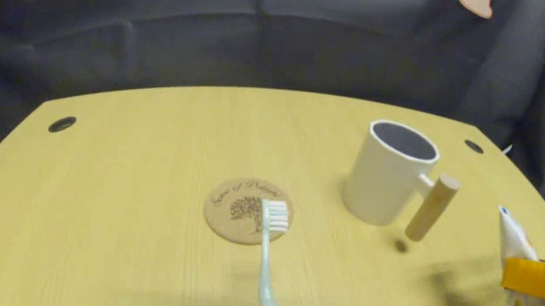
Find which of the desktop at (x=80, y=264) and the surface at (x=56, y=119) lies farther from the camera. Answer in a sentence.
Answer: Checking the desktop at (x=80, y=264) against the surface at (x=56, y=119), the farther from the camera turns out to be the surface at (x=56, y=119).
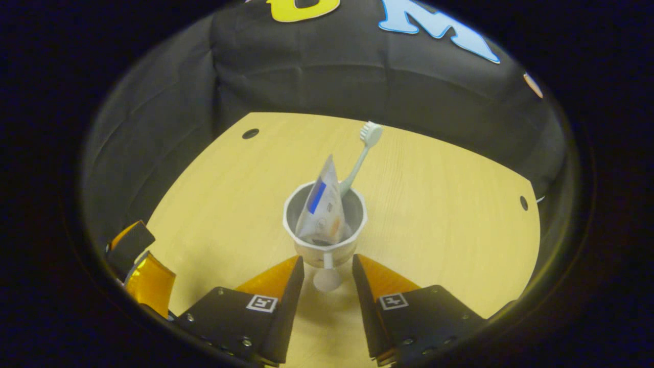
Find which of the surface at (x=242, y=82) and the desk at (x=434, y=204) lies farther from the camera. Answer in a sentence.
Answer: Checking the surface at (x=242, y=82) against the desk at (x=434, y=204), the farther from the camera turns out to be the surface at (x=242, y=82).
